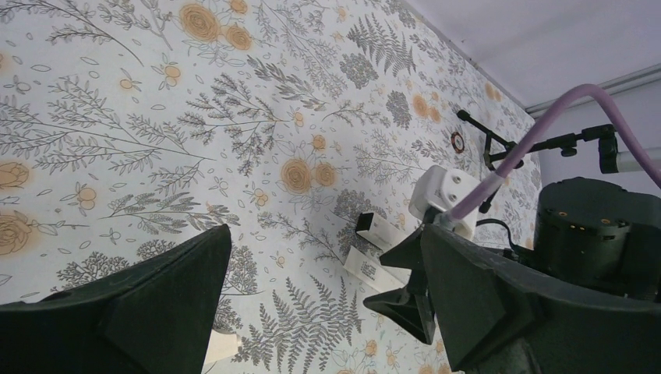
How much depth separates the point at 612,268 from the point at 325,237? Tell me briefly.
The range offset of the point at 325,237 beyond the point at 612,268 is 166 millimeters.
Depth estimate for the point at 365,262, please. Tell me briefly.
Looking through the camera, the point at 365,262 is about 407 millimeters away.
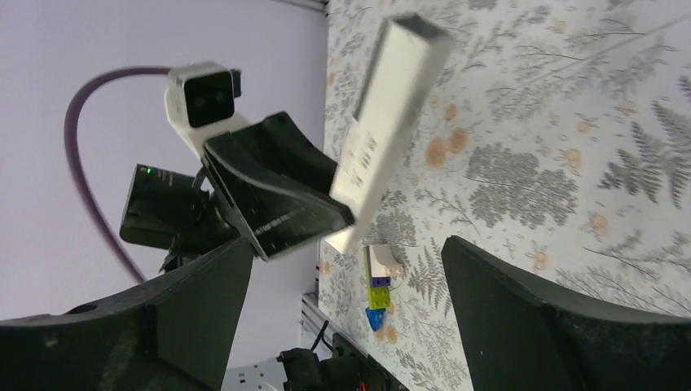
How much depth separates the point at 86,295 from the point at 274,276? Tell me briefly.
The range offset of the point at 274,276 beyond the point at 86,295 is 174 millimeters.
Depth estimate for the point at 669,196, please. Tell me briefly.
Looking through the camera, the point at 669,196 is about 242 millimeters away.
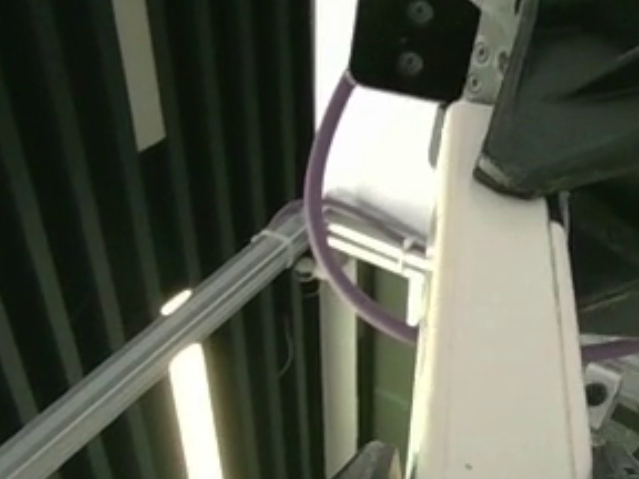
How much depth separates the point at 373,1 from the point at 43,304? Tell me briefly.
The range offset of the point at 43,304 beyond the point at 373,1 is 2000 millimeters.
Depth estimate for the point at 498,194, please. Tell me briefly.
Looking through the camera, the point at 498,194 is about 190 millimeters away.
